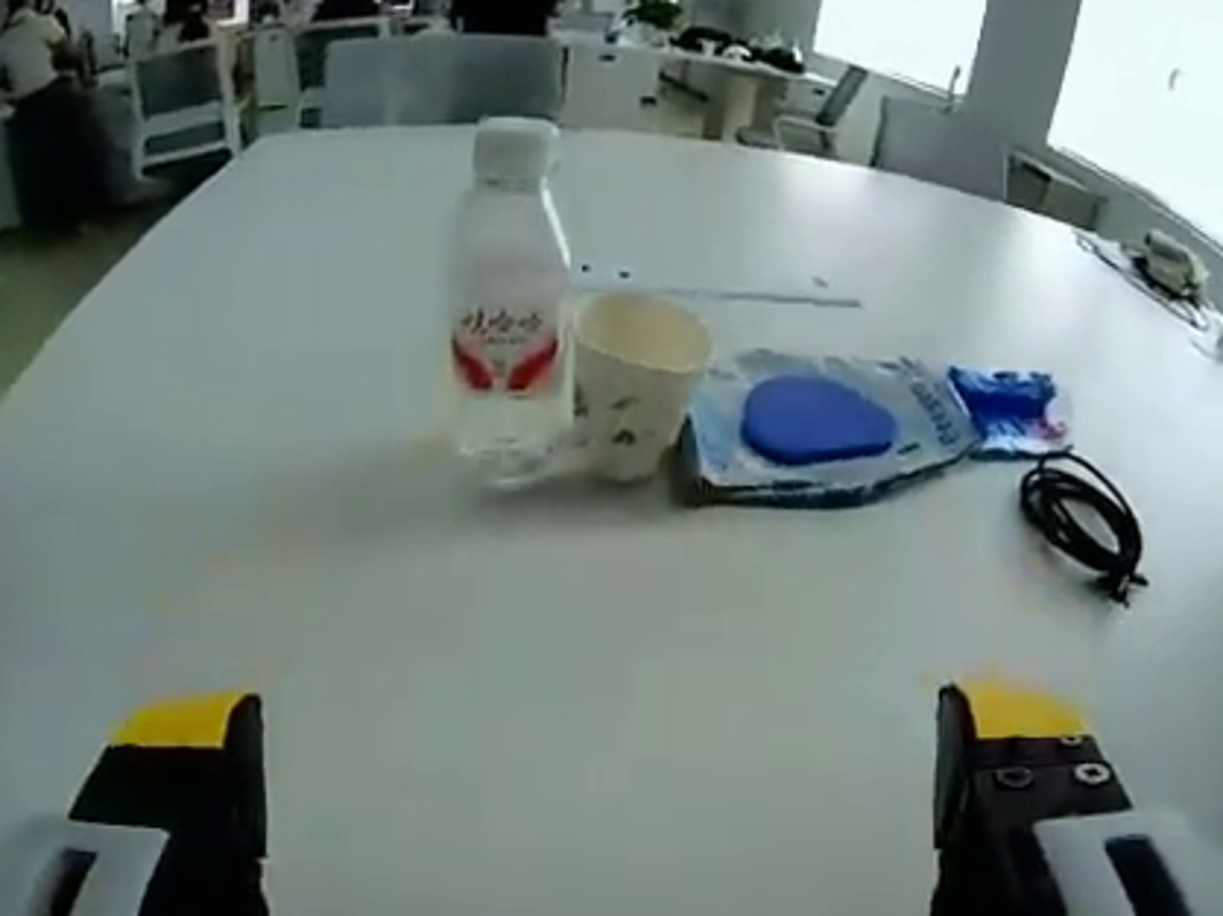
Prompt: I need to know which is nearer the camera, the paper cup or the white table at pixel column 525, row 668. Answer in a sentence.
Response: Of the paper cup and the white table, the camera is closer to the white table.

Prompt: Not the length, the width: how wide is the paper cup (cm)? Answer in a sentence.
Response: Width-wise, the paper cup comes in at 5.2 cm.

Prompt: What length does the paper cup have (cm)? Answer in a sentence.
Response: Lengthwise, the paper cup comes in at around 9.9 cm.

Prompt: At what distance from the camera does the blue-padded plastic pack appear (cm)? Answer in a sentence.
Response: The scene depth at the blue-padded plastic pack is 36.2 cm.

